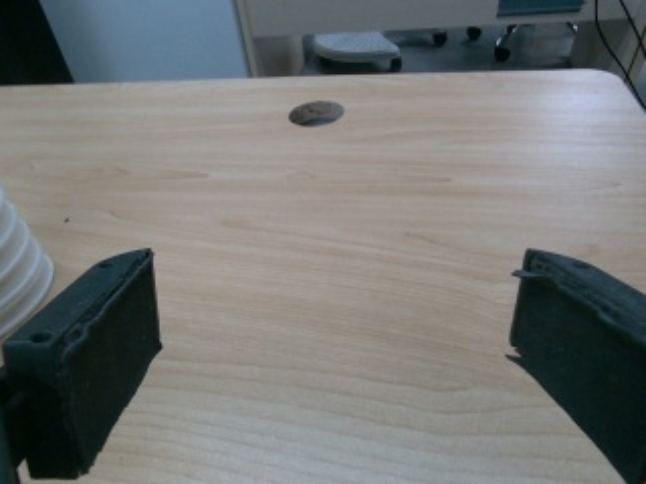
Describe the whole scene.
A pale wood-grain work surface fills most of the view, with a round hole near its far edge and a white ribbed object partly visible on the left. Two dark gripper pads reach in from the lower sides. Beyond the surface are pale panels, dark cables and some wheeled furniture bases on the floor.
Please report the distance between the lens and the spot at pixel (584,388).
Around 77 mm.
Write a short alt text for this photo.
Two dark gripper fingers are open above a mostly empty light wood tabletop.
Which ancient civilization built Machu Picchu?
The Inca
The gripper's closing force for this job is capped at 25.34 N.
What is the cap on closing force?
25.34 N
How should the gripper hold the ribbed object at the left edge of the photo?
Gently, without squeezing hard
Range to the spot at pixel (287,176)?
Roughly 318 mm from the viewpoint.
